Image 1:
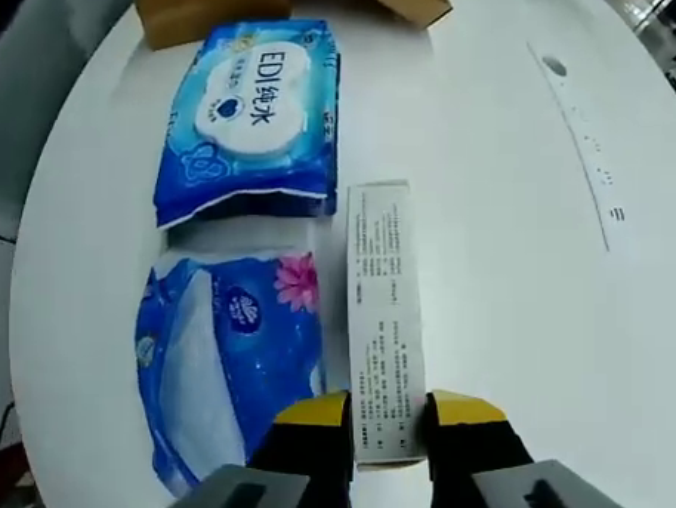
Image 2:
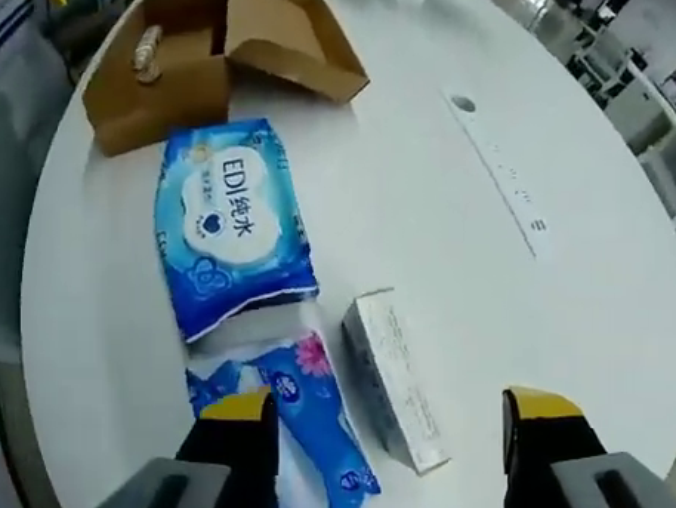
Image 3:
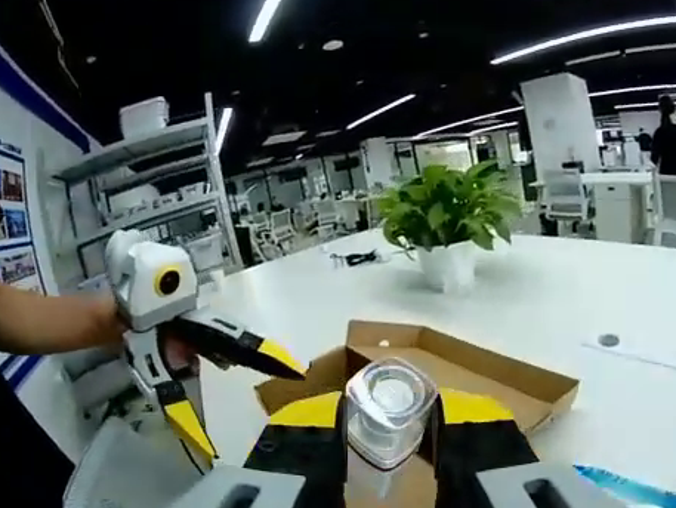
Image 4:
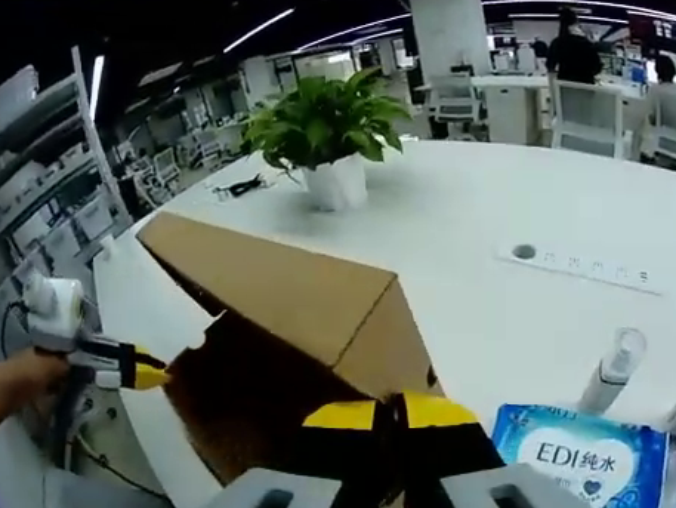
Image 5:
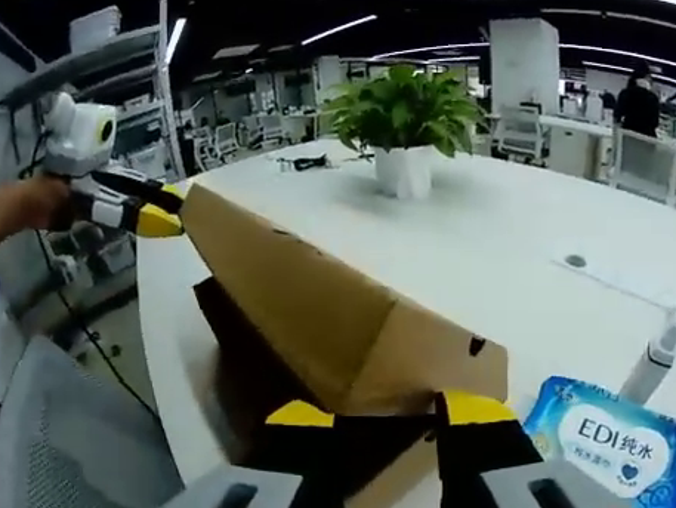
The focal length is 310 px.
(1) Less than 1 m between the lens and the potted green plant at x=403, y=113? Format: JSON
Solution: {"answer": true}
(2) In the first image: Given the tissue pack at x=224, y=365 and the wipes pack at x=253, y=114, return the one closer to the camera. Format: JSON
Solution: {"answer": "tissue pack"}
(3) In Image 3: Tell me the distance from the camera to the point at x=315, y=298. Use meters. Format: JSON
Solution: {"answer_m": 0.994}
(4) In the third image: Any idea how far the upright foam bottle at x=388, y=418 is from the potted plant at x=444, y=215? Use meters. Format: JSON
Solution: {"answer_m": 0.623}
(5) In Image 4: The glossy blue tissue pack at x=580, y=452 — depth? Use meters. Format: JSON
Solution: {"answer_m": 0.159}
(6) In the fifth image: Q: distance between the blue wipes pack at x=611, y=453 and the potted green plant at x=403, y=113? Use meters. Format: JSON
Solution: {"answer_m": 0.633}
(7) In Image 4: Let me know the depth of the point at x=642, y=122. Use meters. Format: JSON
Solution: {"answer_m": 1.449}
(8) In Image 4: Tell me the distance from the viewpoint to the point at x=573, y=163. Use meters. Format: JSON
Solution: {"answer_m": 0.665}
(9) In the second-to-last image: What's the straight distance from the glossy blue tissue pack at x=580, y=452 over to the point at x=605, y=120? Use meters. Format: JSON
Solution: {"answer_m": 1.958}
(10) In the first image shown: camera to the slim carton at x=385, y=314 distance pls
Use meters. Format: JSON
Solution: {"answer_m": 0.111}
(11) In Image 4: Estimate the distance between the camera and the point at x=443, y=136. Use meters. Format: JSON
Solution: {"answer_m": 3.406}
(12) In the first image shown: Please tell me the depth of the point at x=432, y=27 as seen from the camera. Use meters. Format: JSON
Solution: {"answer_m": 0.269}
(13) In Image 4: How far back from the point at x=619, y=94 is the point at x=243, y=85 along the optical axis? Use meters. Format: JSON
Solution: {"answer_m": 4.751}
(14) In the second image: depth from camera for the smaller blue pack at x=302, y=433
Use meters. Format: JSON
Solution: {"answer_m": 0.156}
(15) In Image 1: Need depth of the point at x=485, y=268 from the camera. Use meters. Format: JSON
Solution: {"answer_m": 0.195}
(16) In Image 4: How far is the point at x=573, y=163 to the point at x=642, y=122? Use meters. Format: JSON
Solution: {"answer_m": 2.137}
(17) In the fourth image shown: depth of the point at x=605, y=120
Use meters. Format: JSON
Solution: {"answer_m": 1.199}
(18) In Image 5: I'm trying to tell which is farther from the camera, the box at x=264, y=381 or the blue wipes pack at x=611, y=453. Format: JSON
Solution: {"answer": "box"}
